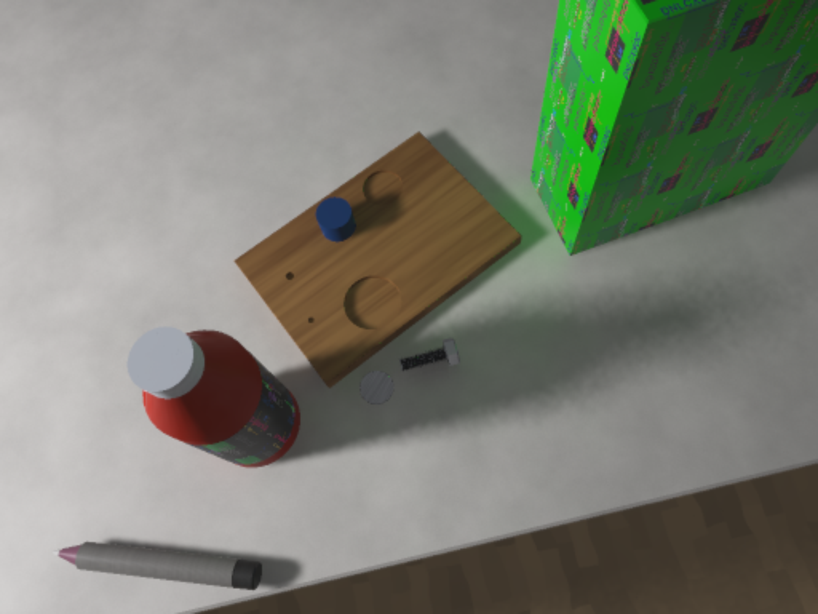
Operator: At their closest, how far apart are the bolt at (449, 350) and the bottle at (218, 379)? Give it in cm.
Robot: 7.1
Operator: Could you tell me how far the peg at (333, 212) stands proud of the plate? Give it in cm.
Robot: 1.9
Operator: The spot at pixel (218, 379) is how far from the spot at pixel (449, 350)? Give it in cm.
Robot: 15.4
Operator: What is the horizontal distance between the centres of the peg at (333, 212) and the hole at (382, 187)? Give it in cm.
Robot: 4.3
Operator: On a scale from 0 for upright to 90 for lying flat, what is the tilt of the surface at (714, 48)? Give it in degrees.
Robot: 0
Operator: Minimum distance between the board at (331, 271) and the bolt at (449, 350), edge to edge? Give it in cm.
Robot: 1.5
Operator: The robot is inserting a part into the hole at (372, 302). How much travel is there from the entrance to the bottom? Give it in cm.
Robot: 0.4
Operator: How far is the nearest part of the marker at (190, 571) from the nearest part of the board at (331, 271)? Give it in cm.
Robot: 11.0
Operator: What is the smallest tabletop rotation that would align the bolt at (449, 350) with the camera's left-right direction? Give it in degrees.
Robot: 14
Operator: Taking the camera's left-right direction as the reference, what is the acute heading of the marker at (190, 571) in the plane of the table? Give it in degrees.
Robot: 6
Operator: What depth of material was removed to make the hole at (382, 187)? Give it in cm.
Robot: 0.3
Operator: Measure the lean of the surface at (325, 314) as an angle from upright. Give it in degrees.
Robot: 90
